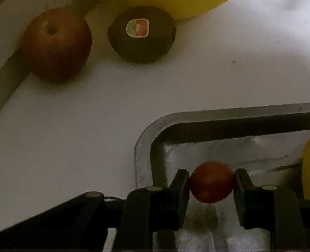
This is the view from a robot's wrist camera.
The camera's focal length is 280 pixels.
Is the dark green fruit located at <142, 39> more remote from the camera than the white table located at <246, 57>?
(1) No (2) Yes
Answer: 1
Is the small red fruit located at <212, 180> farther from the camera than the metal tray located at <147, 144>?
(1) Yes (2) No
Answer: 2
What's the distance between the small red fruit located at <212, 180> and the white table located at <246, 57>?
(1) 19 centimetres (2) 35 centimetres
Answer: 1
the spot at <307, 44> further than 10 centimetres from cam
(1) Yes (2) No
Answer: 1
Which of these two is further from the camera: the spot at <132, 137>, the spot at <48, 204>?
(1) the spot at <48, 204> (2) the spot at <132, 137>
Answer: 2
how far is the dark green fruit located at <142, 39> from the metal tray located at <147, 144> in real life
(1) 18 centimetres (2) 10 centimetres
Answer: 2
Which of the spot at <138, 156> or the spot at <236, 72> is the shorter distance from the camera?
(1) the spot at <138, 156> (2) the spot at <236, 72>
Answer: 1
What distance is there between the spot at <30, 207> and the spot at <307, 44>?
(1) 23 centimetres (2) 35 centimetres (3) 52 centimetres
Answer: 2
